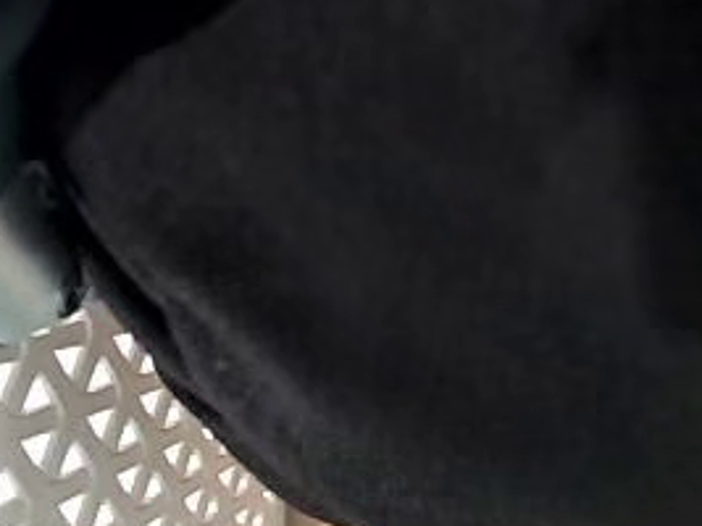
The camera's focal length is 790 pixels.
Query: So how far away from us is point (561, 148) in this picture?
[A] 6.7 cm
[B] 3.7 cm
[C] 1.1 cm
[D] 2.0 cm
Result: A
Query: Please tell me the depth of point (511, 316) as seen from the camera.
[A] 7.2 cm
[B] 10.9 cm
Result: A
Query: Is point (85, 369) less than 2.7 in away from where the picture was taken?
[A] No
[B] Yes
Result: A
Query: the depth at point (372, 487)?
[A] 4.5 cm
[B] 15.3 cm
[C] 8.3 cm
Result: C
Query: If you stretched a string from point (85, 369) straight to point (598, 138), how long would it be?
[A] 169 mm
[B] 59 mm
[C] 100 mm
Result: C
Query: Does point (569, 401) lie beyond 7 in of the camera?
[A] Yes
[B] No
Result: B
